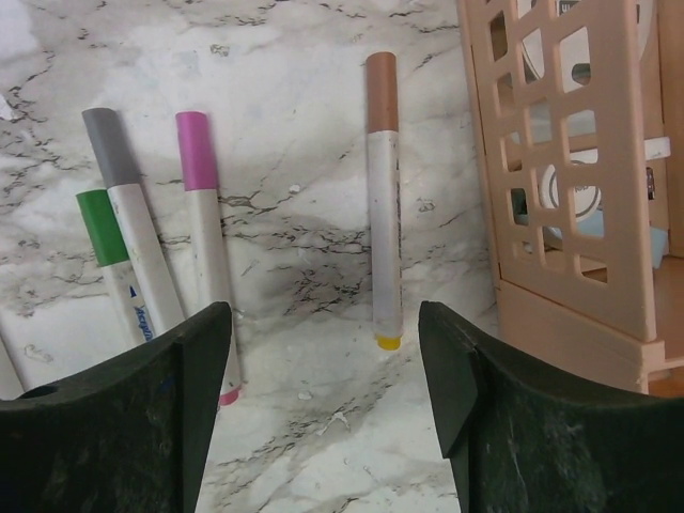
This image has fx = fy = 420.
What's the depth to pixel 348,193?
0.181 m.
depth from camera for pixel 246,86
0.172 m.
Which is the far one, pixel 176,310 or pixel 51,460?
Pixel 176,310.
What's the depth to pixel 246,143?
0.175 m.
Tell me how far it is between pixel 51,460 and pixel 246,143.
0.141 m.
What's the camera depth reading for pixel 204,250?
0.170 m.
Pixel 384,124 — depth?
0.170 m.
